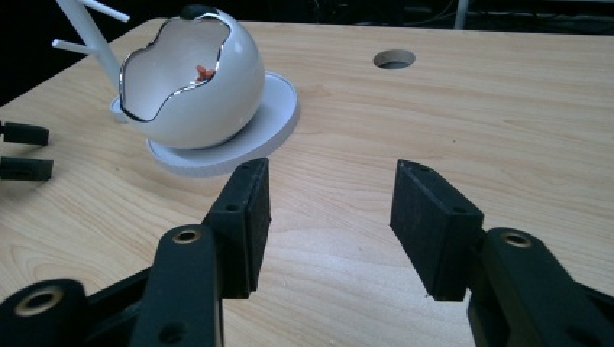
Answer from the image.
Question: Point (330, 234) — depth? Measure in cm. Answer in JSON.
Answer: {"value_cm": 23.1}

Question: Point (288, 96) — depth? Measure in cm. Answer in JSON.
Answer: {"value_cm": 34.2}

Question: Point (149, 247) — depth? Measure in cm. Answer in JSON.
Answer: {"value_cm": 25.2}

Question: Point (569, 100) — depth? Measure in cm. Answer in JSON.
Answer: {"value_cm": 28.3}

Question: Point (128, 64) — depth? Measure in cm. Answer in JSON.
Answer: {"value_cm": 30.1}

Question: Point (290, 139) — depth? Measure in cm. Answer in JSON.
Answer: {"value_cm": 31.3}

